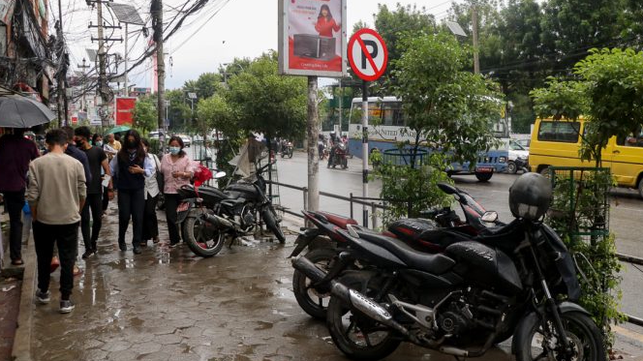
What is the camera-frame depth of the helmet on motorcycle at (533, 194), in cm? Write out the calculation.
Edge pixels: (531, 172), (531, 221)
Physical span across the view: about 32.4 cm
Span in the image = 221 - 172 = 49 px
Focal length: about 590 px
Distance = focal length * physical span / span in the image = 590 * 32.4 / 49 = 390.1 cm
